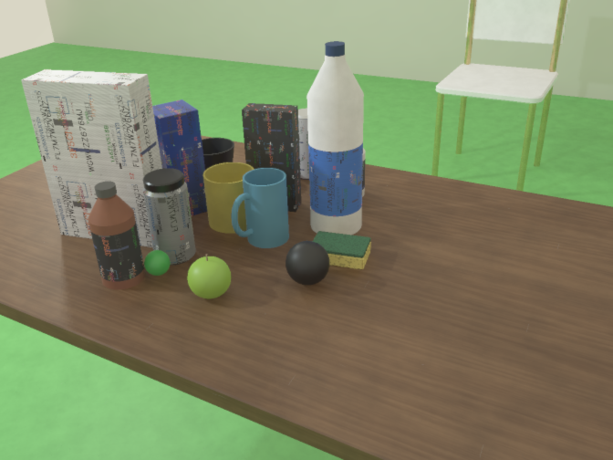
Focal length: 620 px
<question>please estimate depth for the sponge seen at (345, 248)
A) 1.733 m
B) 0.544 m
C) 0.971 m</question>
<answer>C</answer>
<question>Estimate the camera's range to the box seen at (93, 141).
A) 0.502 m
B) 1.878 m
C) 0.971 m</question>
<answer>C</answer>
<question>Which is the more faraway one, the point at (55, 84) or the point at (28, 172)?
A) the point at (55, 84)
B) the point at (28, 172)</question>
<answer>B</answer>
<question>Distance, the bottle seen at (336, 145) to the box seen at (93, 141)?
A) 0.226 m
B) 0.383 m</question>
<answer>B</answer>
